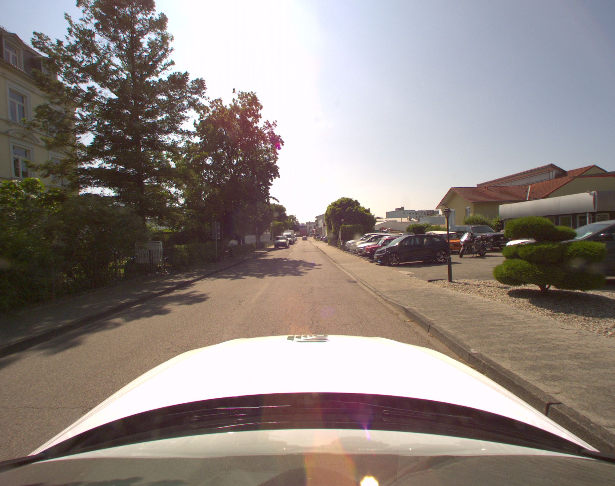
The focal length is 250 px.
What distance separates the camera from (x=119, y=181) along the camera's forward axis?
12.8 metres

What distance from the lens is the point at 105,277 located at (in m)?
8.58

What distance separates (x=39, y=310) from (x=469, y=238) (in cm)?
1890

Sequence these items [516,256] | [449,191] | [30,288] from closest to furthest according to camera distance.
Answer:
1. [516,256]
2. [30,288]
3. [449,191]

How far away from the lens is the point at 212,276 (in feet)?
38.4

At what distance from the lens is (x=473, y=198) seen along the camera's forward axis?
28.9 m

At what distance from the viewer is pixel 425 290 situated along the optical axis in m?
7.04

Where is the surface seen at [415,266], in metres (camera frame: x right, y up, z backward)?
(5.37, -1.17, -12.72)

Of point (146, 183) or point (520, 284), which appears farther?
point (146, 183)

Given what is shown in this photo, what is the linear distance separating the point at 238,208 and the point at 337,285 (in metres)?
13.9

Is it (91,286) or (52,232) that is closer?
(52,232)

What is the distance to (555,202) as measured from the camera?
18.5 meters

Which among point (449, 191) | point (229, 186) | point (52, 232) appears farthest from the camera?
point (449, 191)

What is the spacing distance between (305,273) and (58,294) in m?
8.14

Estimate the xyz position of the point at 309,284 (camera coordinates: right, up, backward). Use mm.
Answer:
(39, -1423, -8930)

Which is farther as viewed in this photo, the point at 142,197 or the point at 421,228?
the point at 421,228

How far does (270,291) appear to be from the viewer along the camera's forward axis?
7528mm

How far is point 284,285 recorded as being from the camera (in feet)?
27.8

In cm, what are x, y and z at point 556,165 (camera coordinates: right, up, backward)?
(2837, 869, -2919)

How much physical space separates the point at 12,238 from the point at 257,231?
29.9 m

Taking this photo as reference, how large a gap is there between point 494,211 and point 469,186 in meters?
4.49

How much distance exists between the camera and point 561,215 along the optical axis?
61.4 ft

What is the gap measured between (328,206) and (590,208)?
23.4 meters
